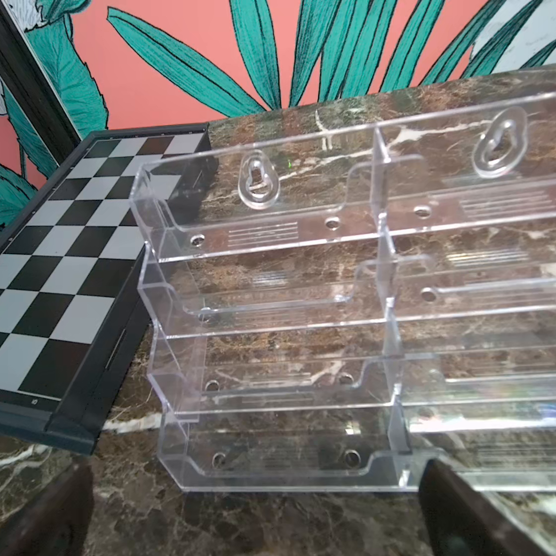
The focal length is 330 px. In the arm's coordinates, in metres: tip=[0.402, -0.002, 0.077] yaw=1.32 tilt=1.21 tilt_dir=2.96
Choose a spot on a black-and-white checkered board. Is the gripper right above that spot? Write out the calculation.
Black-and-white checkered board: at (12, 342)
Spot straight below the gripper: (280, 522)
Offset right in the picture: about -0.138 m
Offset up in the picture: about 0.076 m
Picture right, in the arm's axes = (cos(yaw), sin(yaw)) = (cos(1.32), sin(1.32)) = (0.248, 0.969)
Picture up, in the arm's axes = (-sin(yaw), cos(yaw)) = (-0.969, 0.248)
Move = offset right * picture right + offset up * picture up = -0.138 * (0.248, 0.969) + 0.076 * (-0.969, 0.248) = (-0.108, -0.115) m
New position = tip + move = (0.402, -0.002) + (-0.108, -0.115) = (0.294, -0.117) m
Distance to move = sqrt((-0.108)^2 + (-0.115)^2) = 0.158 m
Lined up (within 0.02 m)? 0.158 >= 0.02, so no
